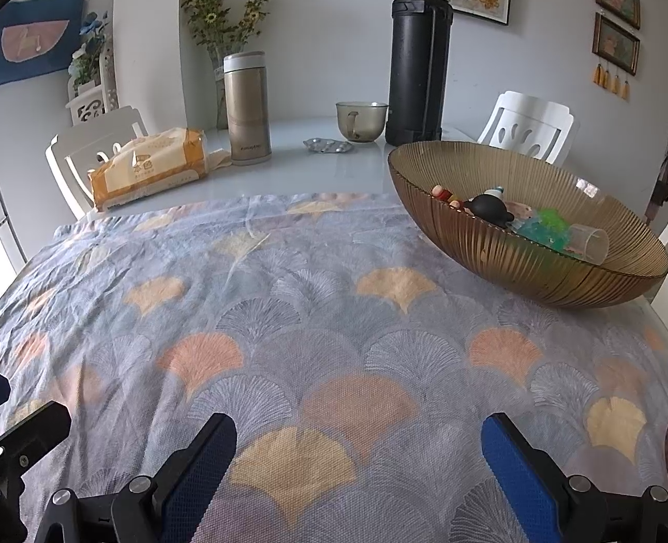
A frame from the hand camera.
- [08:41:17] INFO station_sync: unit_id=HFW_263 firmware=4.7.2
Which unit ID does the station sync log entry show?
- HFW_263
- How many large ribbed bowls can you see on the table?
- Just one.
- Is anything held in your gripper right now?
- No, my gripper is open and isn't holding anything.
- i need the depth for the orange tissue pack seen at (149, 168)
- 16.1 inches
- Taking depth into account, what's the distance between the gold thermos seen at (248, 108) and the tall black flask seen at (418, 59)?
- 11.7 inches
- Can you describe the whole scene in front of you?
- I'm looking across a table partly covered by a wrinkled cloth with a scallop pattern in grey, orange and yellow. Towards the back are a ribbed amber bowl with small colourful items in it, an orange and white packet, a metallic bottle, a tall black container and a cup. White chairs, pale walls and framed pictures are in the background.
